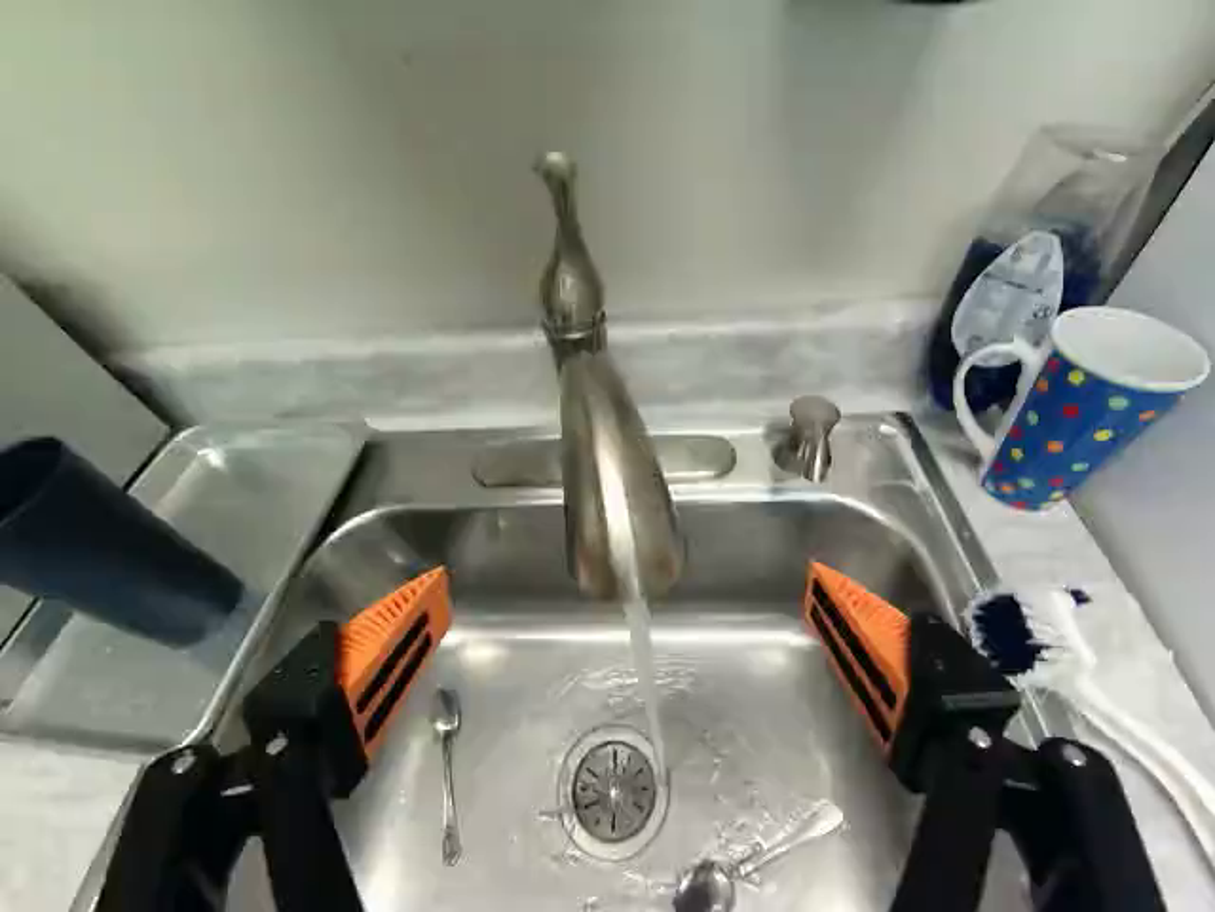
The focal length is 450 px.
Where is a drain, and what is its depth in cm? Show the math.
Location: (610, 789)
Opposite edges: (563, 812), (655, 777)
Size in pixels = √((655 - 563)² + (812 - 777)²) = 98 px
Actual size ≈ 9.9 cm
Distance = focal length · actual size / size in pixels = 450 · 9.9 / 98 = 45.5 cm
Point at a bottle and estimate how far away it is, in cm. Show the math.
Location: (1048, 242)
Opposite edges: (973, 242), (1100, 302)
Size in pixels = √((1100 - 973)² + (302 - 242)²) = 140 px
Actual size ≈ 9.8 cm
Distance = focal length · actual size / size in pixels = 450 · 9.8 / 140 = 31.5 cm
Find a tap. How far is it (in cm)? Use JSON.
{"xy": [621, 527], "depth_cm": 17.8}
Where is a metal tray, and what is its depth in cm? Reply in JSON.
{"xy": [247, 493], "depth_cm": 47.5}
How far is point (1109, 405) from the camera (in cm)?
28.2
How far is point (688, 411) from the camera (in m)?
0.49
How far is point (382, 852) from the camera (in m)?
0.44
